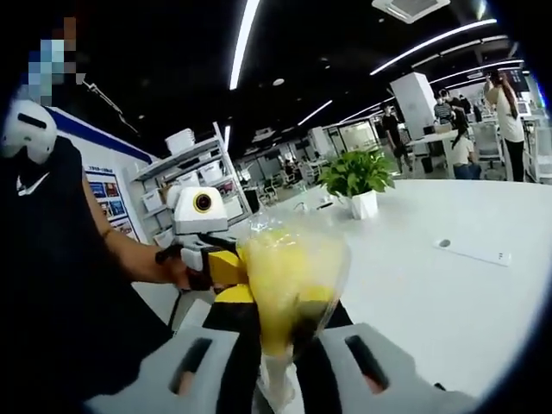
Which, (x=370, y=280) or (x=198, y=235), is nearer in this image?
(x=198, y=235)

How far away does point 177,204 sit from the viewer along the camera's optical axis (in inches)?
8.49

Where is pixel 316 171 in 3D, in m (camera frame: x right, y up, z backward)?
(1.267, 1.069, -5.797)

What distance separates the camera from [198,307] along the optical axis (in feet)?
1.181

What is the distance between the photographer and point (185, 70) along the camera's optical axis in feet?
5.818

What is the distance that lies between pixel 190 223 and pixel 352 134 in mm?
6021

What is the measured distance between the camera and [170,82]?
1847 mm

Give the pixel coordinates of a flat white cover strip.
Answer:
(470, 250)

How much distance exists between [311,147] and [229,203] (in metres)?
4.506

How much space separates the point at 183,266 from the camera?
0.230 m

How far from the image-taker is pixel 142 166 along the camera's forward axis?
259.6 cm

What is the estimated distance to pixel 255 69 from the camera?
7.923ft

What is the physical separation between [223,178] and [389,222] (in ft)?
6.409

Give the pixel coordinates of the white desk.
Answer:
(431, 293)

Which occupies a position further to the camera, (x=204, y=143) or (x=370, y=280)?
(x=204, y=143)

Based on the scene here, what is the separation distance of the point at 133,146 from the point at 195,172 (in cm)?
165.6

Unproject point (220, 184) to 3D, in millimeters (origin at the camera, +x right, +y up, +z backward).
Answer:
(-730, 254, -2250)

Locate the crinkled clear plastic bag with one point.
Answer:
(332, 250)

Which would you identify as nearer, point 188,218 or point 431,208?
point 188,218

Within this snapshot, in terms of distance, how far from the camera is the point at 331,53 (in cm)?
229.8
